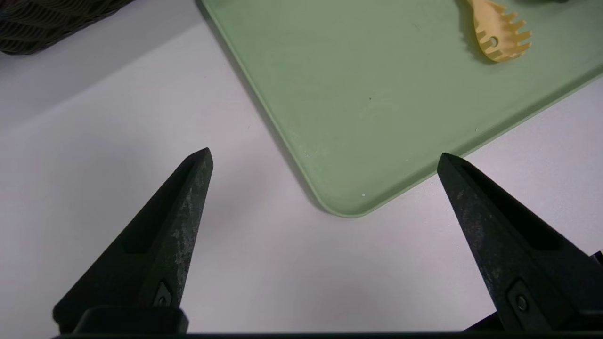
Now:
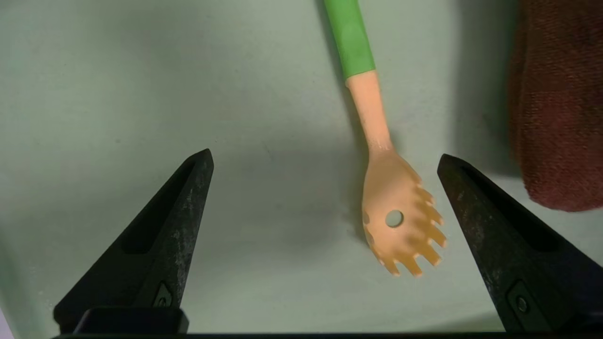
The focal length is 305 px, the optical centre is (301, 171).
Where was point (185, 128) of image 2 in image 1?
[363, 25]
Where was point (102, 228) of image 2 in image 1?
[327, 96]
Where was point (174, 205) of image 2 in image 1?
on the gripper
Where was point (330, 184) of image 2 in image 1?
[451, 34]
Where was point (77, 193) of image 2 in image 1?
[308, 78]
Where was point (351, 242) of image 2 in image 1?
[473, 64]
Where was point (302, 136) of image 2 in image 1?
[428, 13]
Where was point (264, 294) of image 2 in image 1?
[432, 110]
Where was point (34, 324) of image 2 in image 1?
[296, 171]
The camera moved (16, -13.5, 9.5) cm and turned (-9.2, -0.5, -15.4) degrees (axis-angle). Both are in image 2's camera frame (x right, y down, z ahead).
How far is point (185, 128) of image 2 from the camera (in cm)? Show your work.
Same point in image 1: (363, 25)
Lens distortion: small
Without the rotation = (363, 25) rotated by (9.2, 0.5, 15.4) degrees = (419, -15)
Shift in x = 419 - 185 = 234 px
Pixels from centre = 419 - 301 = 118 px
Depth = (focal length * move right - pixels from centre * move ahead) / shift = (305 * 16 - 118 * 9.5) / 234 = (4880 - 1121) / 234 = 3759 / 234 = 16.1 cm
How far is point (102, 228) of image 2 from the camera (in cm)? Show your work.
Same point in image 1: (327, 96)
Lens distortion: small
Without the rotation = (327, 96) rotated by (9.2, 0.5, 15.4) degrees = (358, 53)
Shift in x = 358 - 102 = 256 px
Pixels from centre = 358 - 301 = 57 px
Depth = (focal length * move right - pixels from centre * move ahead) / shift = (305 * 16 - 57 * 9.5) / 256 = (4880 - 541.5) / 256 = 4338.5 / 256 = 16.9 cm
